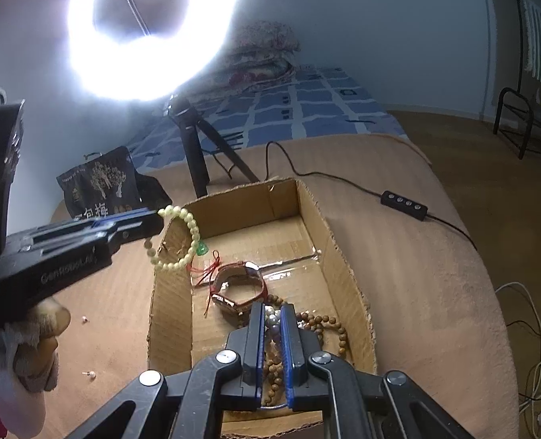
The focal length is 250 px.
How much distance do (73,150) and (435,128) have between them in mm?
1829

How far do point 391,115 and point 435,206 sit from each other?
0.401 metres

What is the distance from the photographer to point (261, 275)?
249 mm

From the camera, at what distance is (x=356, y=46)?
115.6cm

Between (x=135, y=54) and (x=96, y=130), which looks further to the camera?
(x=96, y=130)

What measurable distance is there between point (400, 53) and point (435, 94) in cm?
39.2

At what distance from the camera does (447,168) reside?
0.907m

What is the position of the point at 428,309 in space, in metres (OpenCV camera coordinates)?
(0.166, 0.089, 0.205)

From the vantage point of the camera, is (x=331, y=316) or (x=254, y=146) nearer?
(x=331, y=316)

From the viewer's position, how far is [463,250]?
244 mm

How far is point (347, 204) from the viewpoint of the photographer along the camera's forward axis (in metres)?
0.340

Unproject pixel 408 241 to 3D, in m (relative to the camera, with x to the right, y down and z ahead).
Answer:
(0.172, 0.024, 0.272)

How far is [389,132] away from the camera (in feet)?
1.660

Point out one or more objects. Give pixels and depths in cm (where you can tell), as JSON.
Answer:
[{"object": "bracelet", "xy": [182, 238]}, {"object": "watch", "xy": [239, 286], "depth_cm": 26.9}, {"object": "brown wooden bead string", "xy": [321, 326]}, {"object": "pearl strand", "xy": [271, 320]}]

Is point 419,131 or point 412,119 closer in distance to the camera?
point 419,131

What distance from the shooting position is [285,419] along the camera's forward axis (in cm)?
15.0

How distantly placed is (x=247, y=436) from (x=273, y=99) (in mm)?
933

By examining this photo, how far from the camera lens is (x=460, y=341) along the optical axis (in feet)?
0.556
